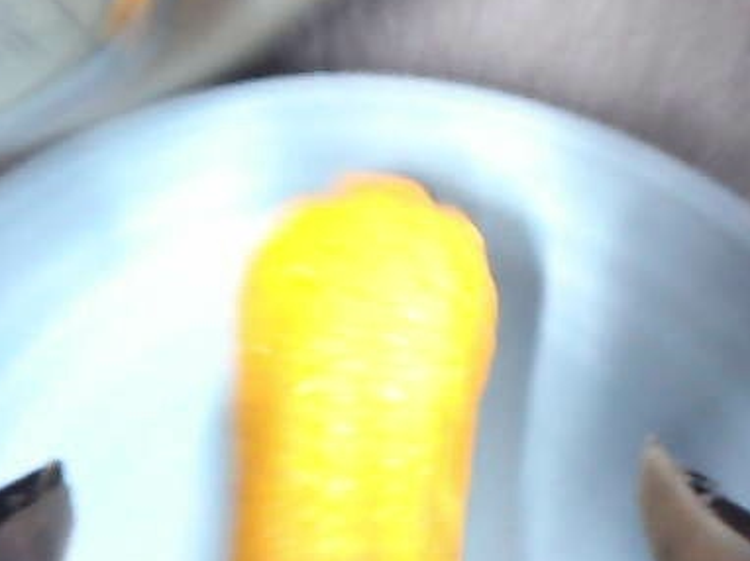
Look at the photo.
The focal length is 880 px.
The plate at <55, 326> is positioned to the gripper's left.
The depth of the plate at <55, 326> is 16.6 cm.
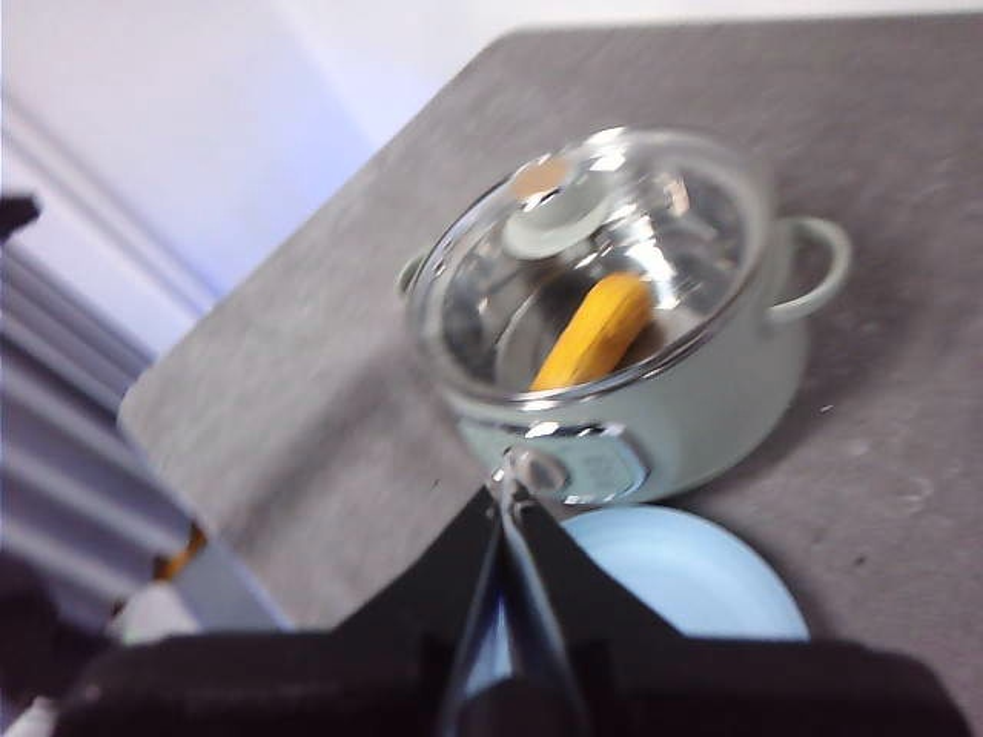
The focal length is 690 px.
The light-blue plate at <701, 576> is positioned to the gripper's right.
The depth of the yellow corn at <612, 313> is 46.1 cm.
